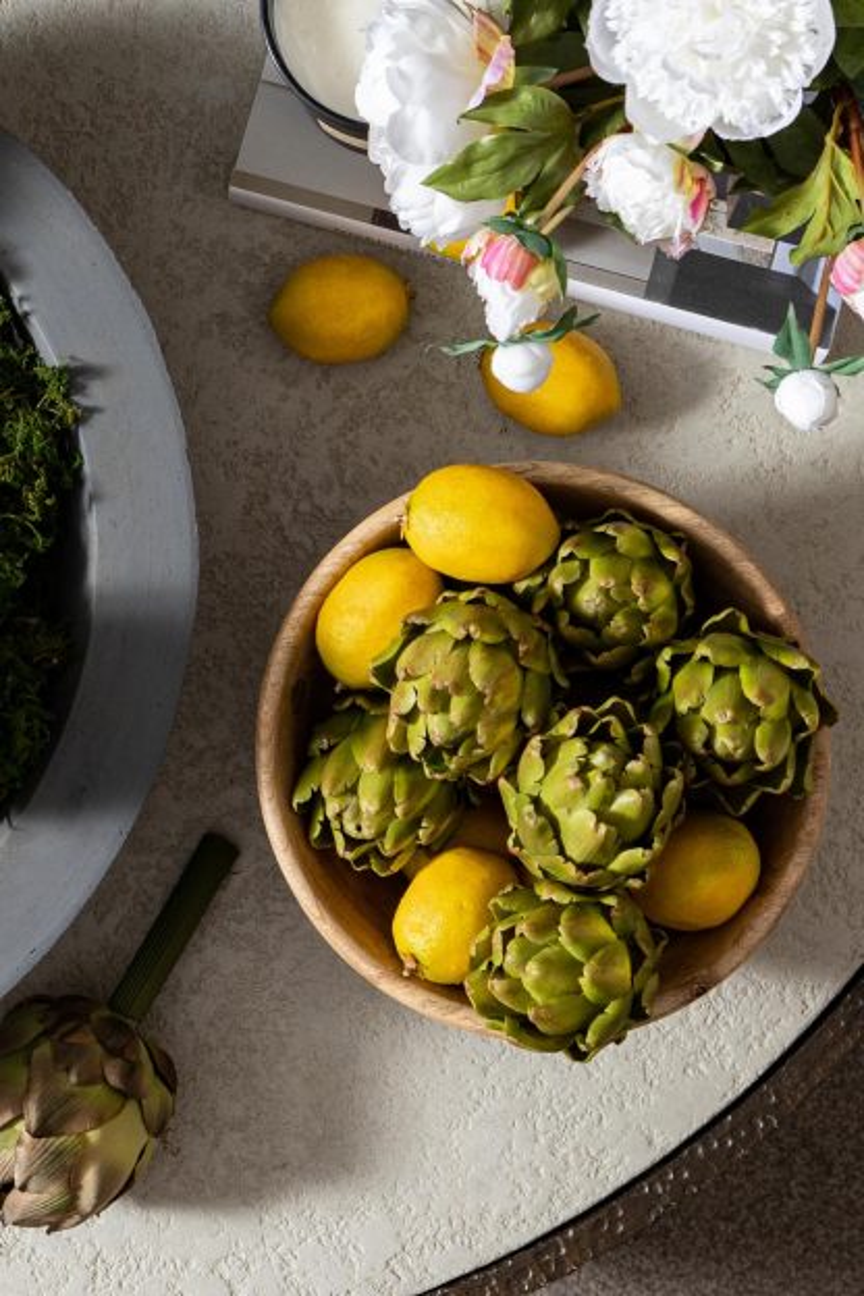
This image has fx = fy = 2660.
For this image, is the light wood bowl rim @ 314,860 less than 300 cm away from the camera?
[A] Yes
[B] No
A

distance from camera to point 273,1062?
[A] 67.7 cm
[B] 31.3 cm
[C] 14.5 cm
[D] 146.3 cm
D

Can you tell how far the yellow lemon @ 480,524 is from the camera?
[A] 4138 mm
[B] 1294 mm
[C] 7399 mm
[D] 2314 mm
B

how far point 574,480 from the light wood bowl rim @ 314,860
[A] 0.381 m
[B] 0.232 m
B

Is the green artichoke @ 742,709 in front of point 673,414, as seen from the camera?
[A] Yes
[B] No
A

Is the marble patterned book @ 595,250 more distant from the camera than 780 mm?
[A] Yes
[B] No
A

